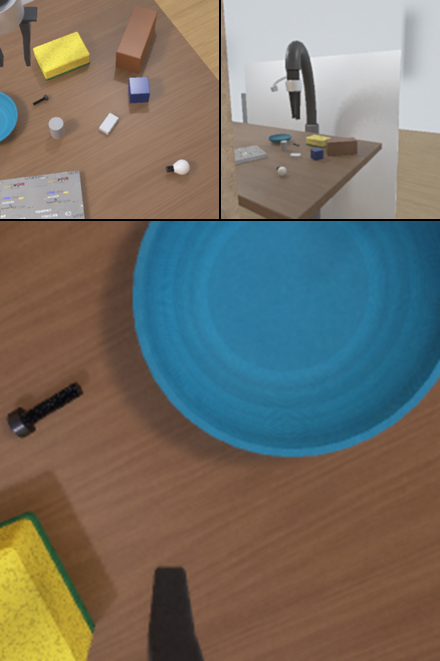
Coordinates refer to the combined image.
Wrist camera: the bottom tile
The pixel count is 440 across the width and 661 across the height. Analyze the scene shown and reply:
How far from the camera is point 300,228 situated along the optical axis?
227mm

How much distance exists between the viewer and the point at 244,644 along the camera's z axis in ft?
0.941

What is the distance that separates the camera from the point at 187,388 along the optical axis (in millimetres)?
228

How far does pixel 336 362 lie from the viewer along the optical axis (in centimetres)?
24.3

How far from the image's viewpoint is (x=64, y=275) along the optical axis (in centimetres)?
23.3

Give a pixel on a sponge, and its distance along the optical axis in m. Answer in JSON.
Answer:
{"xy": [16, 604], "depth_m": 0.238}

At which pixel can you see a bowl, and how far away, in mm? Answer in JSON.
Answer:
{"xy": [300, 289], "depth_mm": 234}

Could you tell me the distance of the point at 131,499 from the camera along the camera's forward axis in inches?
10.35

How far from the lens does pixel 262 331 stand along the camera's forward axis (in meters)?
0.239

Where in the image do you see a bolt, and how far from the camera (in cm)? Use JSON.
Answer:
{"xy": [42, 410], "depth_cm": 24.1}
